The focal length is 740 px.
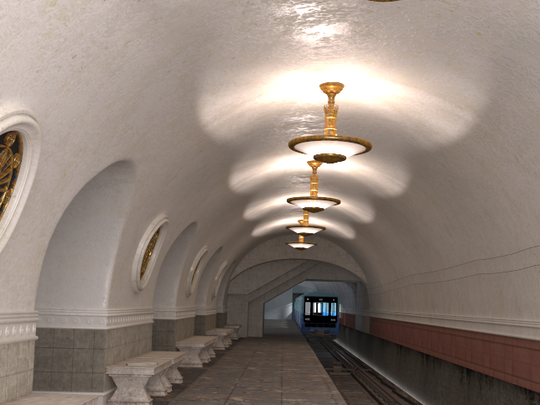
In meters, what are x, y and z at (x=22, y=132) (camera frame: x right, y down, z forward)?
(-1.70, -0.48, 5.28)

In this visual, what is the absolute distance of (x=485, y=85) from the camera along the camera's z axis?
7539 millimetres

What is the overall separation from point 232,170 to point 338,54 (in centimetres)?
500

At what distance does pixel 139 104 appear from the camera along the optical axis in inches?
281

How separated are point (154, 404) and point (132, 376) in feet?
1.87

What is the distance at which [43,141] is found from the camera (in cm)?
584

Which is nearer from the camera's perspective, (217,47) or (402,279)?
(217,47)

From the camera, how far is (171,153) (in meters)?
9.26

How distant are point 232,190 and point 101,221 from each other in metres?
5.27

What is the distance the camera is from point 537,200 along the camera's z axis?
8.63m

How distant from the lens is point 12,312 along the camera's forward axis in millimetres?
6140

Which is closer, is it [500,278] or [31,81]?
[31,81]

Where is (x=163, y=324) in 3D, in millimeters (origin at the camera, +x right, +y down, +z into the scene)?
(-2178, 2521, 15314)

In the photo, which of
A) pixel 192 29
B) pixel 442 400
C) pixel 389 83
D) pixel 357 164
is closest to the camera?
pixel 192 29

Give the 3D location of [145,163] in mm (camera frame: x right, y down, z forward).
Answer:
(-1430, -439, 8717)

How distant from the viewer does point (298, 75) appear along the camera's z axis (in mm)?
8631

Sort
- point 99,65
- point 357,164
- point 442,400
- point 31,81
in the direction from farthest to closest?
1. point 442,400
2. point 357,164
3. point 99,65
4. point 31,81

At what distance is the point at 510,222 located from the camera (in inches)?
389

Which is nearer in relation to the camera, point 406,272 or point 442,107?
point 442,107

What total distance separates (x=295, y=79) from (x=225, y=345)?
14.9 meters

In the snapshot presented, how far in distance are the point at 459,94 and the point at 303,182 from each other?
8.20 m

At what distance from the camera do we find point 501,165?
29.6ft

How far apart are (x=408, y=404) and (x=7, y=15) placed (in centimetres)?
1554
